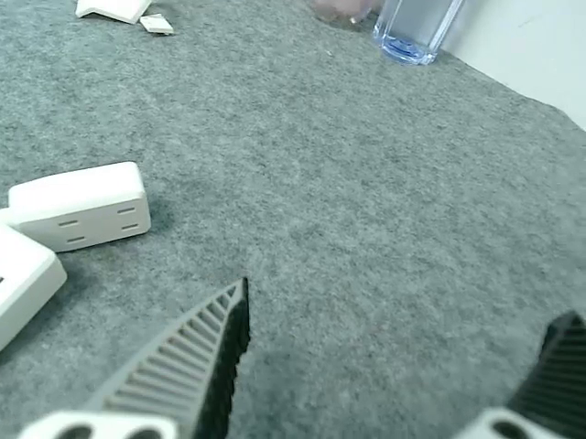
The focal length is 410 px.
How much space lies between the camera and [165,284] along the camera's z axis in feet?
0.580

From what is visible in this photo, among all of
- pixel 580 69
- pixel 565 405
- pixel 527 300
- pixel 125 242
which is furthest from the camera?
pixel 580 69

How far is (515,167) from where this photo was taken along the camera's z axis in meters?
0.295

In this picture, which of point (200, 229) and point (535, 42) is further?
point (535, 42)

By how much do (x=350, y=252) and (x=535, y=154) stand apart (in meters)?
0.197

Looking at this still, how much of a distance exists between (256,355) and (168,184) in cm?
9.9

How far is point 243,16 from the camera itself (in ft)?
1.146

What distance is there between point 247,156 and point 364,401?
5.62 inches

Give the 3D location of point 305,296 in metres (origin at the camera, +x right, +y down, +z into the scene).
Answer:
(0.006, 0.035, 0.187)

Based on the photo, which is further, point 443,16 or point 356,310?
point 443,16

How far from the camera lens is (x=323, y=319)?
182mm

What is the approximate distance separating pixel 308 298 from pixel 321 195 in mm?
68

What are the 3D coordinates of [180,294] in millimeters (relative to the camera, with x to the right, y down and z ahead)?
(-47, 31, 176)

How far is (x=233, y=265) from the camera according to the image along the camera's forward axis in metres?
0.190

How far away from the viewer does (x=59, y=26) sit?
0.914 feet

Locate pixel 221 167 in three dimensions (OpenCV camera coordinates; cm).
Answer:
(-3.9, -2.9, 22.8)

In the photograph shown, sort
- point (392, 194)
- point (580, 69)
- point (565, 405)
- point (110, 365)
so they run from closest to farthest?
point (565, 405)
point (110, 365)
point (392, 194)
point (580, 69)

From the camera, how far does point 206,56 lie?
298mm

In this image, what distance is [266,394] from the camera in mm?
157

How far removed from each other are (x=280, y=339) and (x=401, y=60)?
28.6 centimetres

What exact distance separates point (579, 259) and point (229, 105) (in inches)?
9.26

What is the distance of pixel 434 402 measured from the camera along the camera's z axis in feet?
0.556
